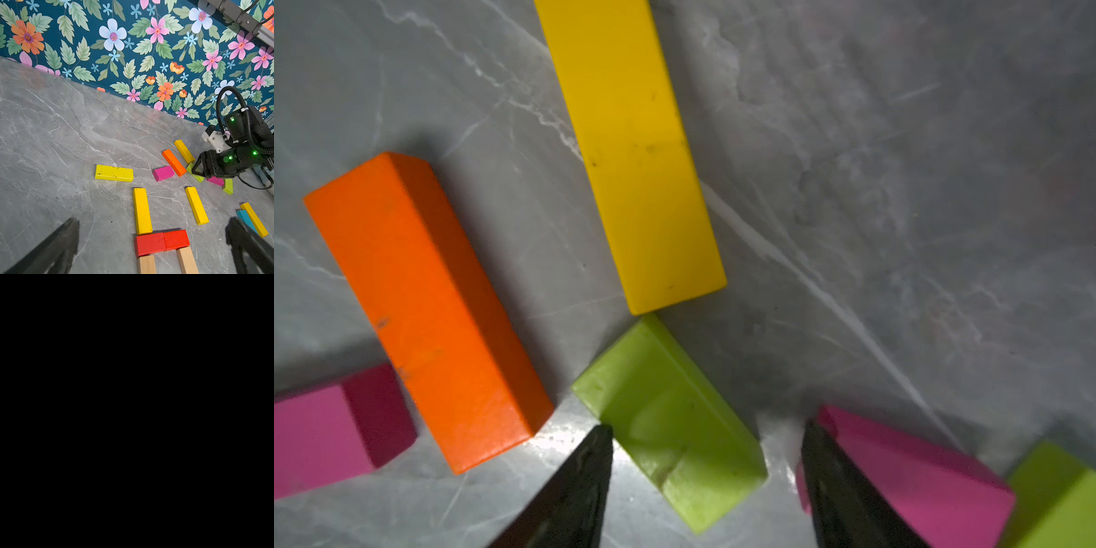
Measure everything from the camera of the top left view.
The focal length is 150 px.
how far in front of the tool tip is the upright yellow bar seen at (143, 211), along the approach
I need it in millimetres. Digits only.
167
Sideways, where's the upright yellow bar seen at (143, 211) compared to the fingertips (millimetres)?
29 left
